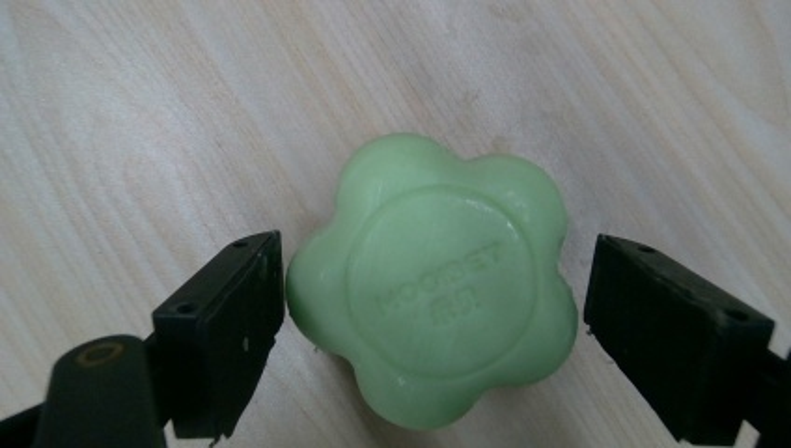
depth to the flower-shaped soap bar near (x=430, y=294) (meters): 0.082
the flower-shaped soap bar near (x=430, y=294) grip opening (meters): 0.058
